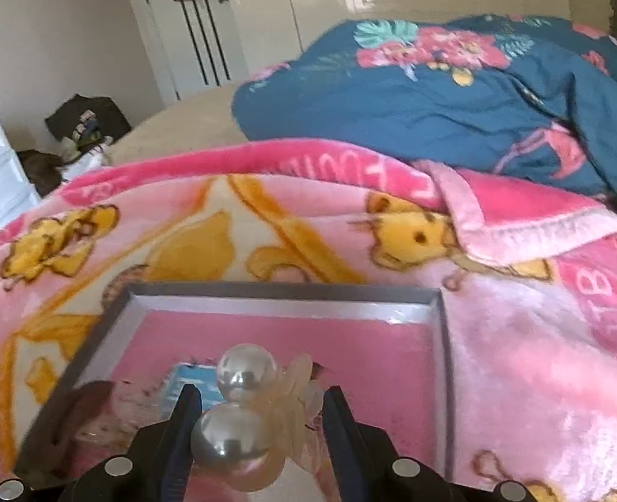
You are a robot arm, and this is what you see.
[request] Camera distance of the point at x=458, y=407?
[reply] It's about 23.3 cm away.
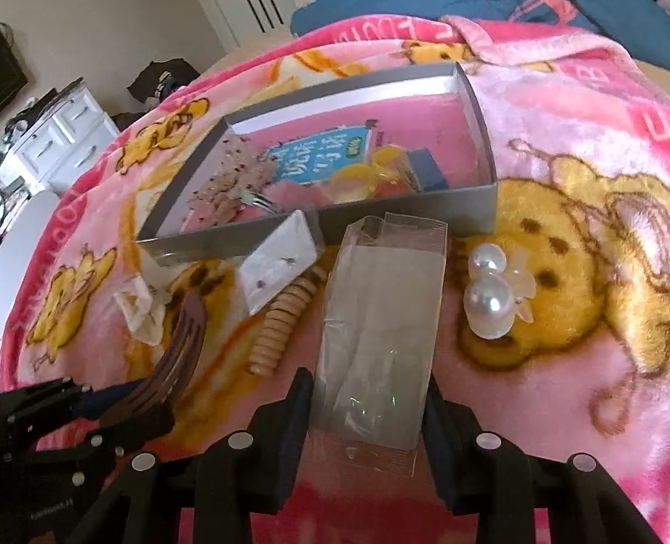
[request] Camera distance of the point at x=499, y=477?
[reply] It's about 5.6 cm away.
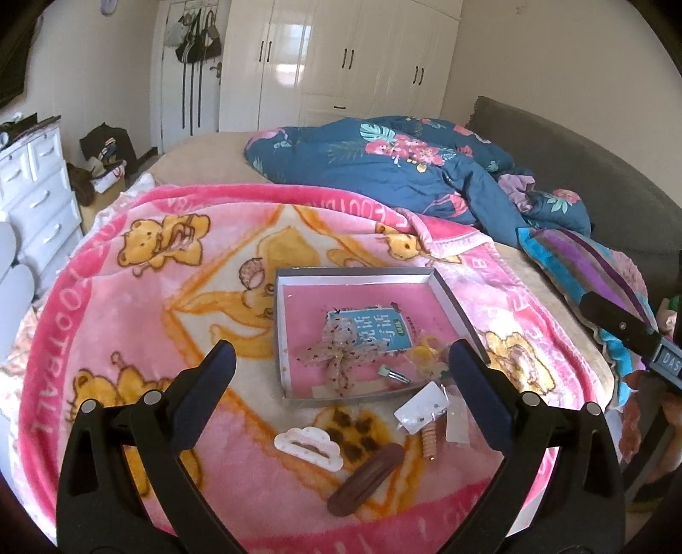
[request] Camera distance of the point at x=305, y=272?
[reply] It's about 43.8 cm away.
